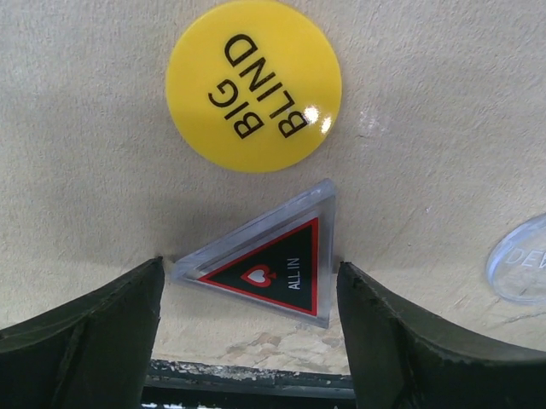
Q: Please give distance of point (159, 360) from point (386, 134). Report lengths in cm. Tell me briefly.
A: The distance is about 16.0 centimetres.
Q: distance camera point (218, 158)
Report lengths in cm. Tell me briefly.
A: The depth is 11.6 centimetres.
Q: Point (264, 323) is how far from the camera? Report lengths in cm. Tell me briefly.
A: Somewhere near 17.2 centimetres.
Q: Estimate the distance from the camera to point (386, 134). Report lengths in cm. Tell me briefly.
A: Its depth is about 11.8 centimetres.
Q: How far are point (199, 157) and point (218, 158) from each other? Report lengths in cm. Tell me briefly.
A: Best guess: 0.9 centimetres.
Q: Taking point (2, 225) as the closer one, how much farther is point (159, 360)? Report lengths in cm. Tell me briefly.
A: Around 5.6 centimetres, I think.
